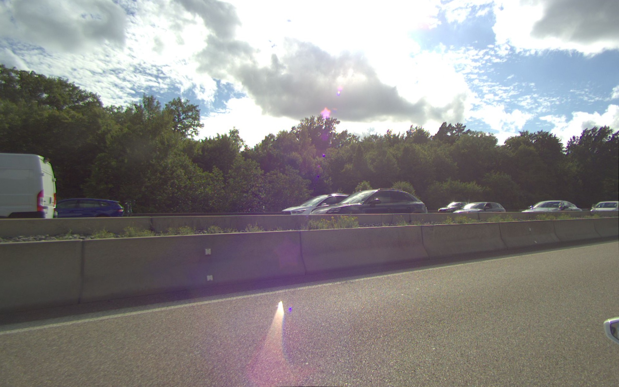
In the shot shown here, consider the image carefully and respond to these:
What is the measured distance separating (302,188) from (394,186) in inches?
617

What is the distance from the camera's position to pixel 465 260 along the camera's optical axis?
7.53 meters

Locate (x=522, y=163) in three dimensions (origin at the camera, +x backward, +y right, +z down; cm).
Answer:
(-7770, 5162, -753)

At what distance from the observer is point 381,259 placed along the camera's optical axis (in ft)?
23.1

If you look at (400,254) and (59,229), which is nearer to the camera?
(59,229)

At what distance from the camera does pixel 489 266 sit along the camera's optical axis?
690 centimetres

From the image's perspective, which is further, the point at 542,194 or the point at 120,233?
the point at 542,194

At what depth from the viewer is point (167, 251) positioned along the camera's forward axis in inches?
198

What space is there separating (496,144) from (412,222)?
8472 cm

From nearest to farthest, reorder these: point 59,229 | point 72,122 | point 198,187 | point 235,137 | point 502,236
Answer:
point 59,229, point 502,236, point 198,187, point 72,122, point 235,137

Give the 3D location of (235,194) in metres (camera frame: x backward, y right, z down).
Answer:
(-34.23, -8.19, -0.14)

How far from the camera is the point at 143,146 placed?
29.8m

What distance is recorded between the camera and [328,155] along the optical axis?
199 feet

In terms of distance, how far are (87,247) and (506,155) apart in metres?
89.3

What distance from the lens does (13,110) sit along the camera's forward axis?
36.3 m

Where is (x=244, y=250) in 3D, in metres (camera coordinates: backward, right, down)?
(-5.68, -1.20, 0.93)

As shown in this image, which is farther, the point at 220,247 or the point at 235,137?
the point at 235,137

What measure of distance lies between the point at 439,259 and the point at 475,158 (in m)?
71.2

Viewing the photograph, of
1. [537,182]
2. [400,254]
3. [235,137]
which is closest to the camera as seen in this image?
[400,254]

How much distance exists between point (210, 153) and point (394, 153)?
37.0m

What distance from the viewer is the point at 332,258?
6.53m

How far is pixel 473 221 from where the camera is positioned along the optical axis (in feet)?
30.4

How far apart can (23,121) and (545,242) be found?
50.0 m
